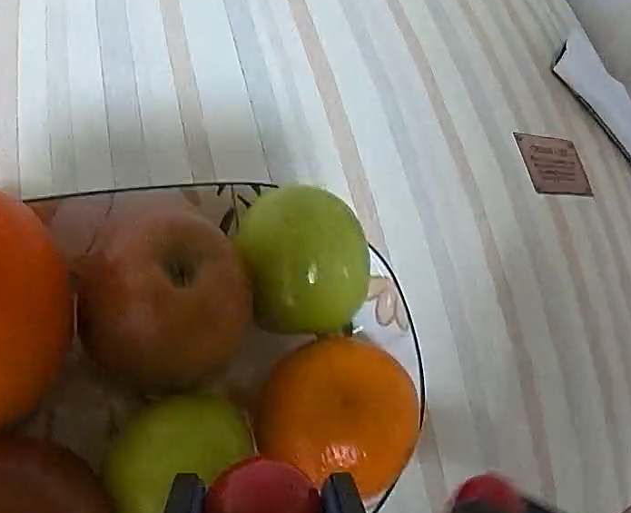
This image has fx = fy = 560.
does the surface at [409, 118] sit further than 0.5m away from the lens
Nope.

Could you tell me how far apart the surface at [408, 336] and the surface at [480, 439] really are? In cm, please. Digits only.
8.3

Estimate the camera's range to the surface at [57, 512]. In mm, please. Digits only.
132

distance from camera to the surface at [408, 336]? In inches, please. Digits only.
9.7

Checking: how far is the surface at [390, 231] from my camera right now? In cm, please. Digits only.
29.8

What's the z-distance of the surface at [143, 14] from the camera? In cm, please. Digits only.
28.7

